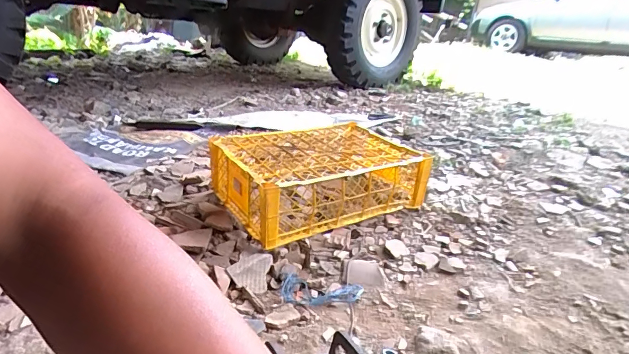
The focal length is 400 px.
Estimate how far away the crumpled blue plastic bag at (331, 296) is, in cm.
69.4
